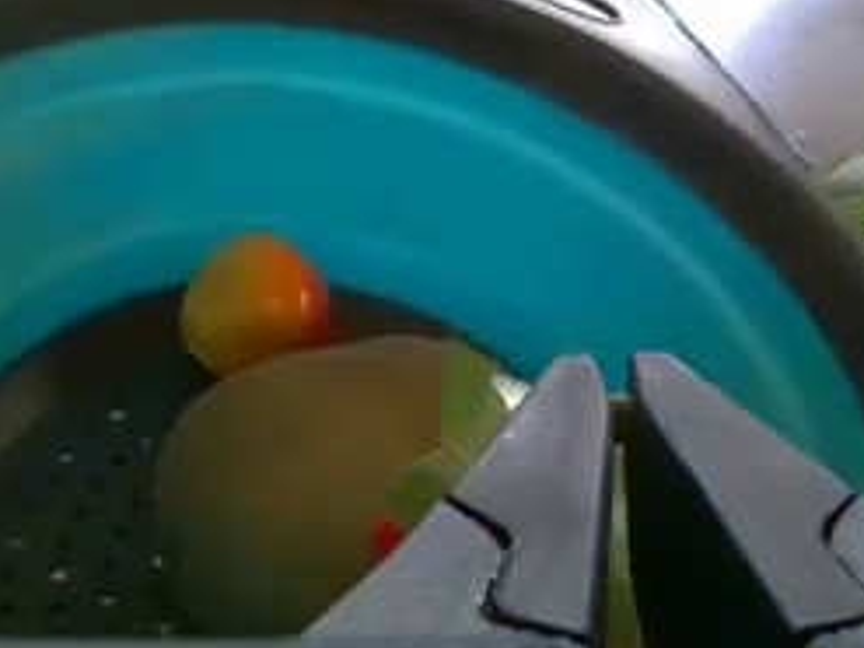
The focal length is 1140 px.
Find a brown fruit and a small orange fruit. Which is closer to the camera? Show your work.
Brown fruit: at (323, 460), depth ≈ 18.1 cm
Small orange fruit: at (253, 302), depth ≈ 22.6 cm
Depths: 18.1 < 22.6
Closer: brown fruit
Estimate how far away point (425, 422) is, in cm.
19.0
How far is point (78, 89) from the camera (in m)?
0.206
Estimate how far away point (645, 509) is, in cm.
8.9
